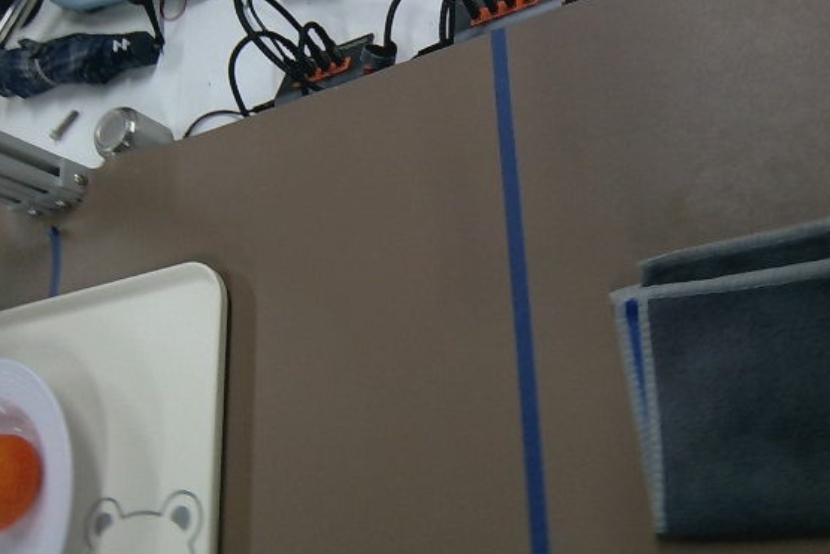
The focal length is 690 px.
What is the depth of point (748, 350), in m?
0.322
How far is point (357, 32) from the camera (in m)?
0.643
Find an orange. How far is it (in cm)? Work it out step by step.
Pixel: (11, 466)
Endpoints: (10, 435), (10, 526)
Size in pixels = 526 - 435 = 91 px
Physical size: about 6.3 cm
Distance from the camera = focal length * physical size / size in pixels = 690 * 6.3 / 91 = 47.8 cm
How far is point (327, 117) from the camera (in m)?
0.488
